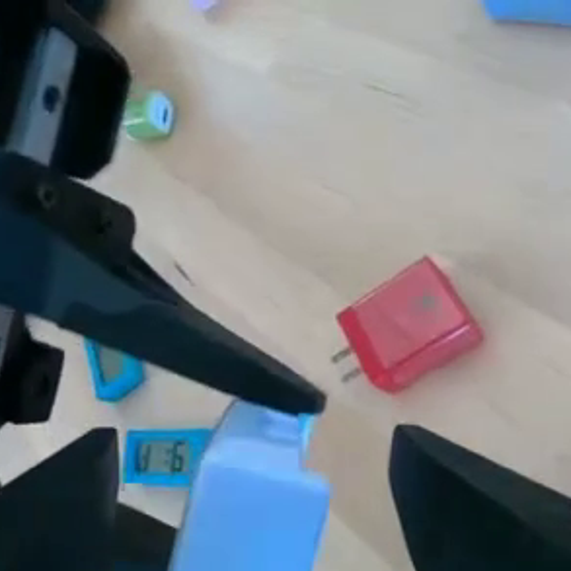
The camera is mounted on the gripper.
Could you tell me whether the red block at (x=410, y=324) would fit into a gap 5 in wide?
Yes

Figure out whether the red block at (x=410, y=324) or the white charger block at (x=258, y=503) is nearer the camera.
The white charger block.

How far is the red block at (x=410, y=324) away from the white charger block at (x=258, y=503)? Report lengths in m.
Straight line: 0.253 m.

